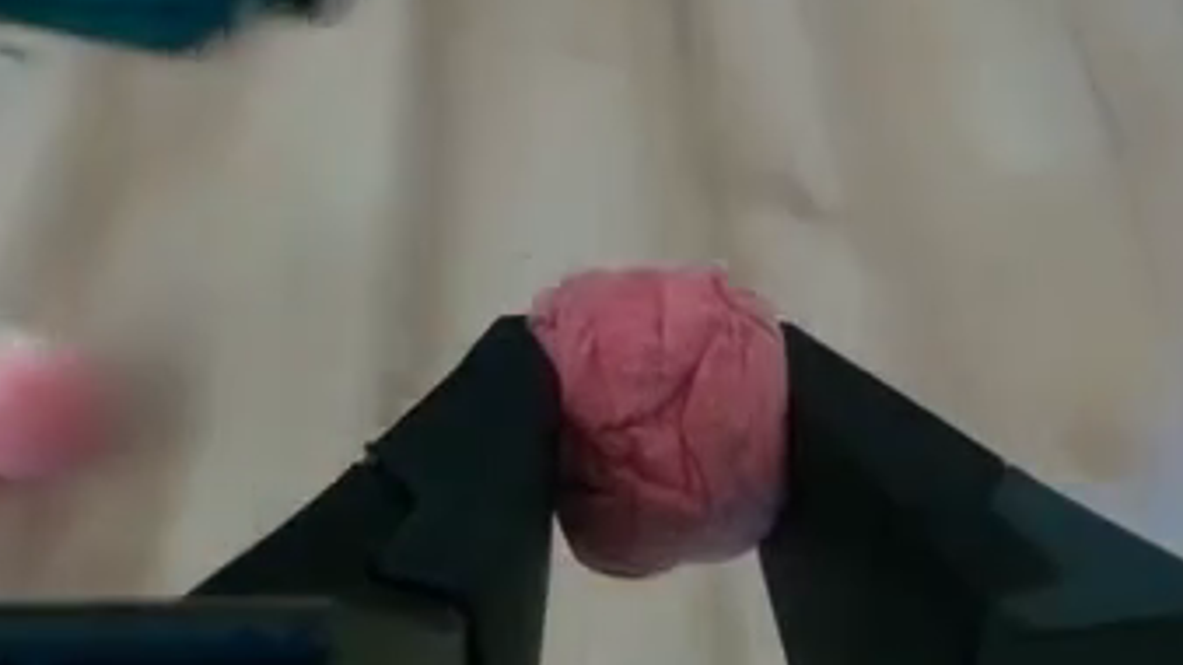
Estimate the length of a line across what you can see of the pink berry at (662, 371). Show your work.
Physical size ~ 2.4 cm
Endpoints: (647, 266), (691, 560)
Size in pixels = sqrt((691 - 647)**2 + (560 - 266)**2) = 297 px
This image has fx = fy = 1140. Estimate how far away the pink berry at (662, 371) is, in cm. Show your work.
Distance = focal length * physical size / size in pixels = 1140 * 2.4 / 297 = 9.2 cm
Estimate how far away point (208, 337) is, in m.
0.293
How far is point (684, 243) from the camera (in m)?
0.319
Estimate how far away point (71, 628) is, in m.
0.035
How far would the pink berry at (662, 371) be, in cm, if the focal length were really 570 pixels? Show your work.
Distance = focal length * physical size / size in pixels = 570 * 2.4 / 297 = 4.6 cm
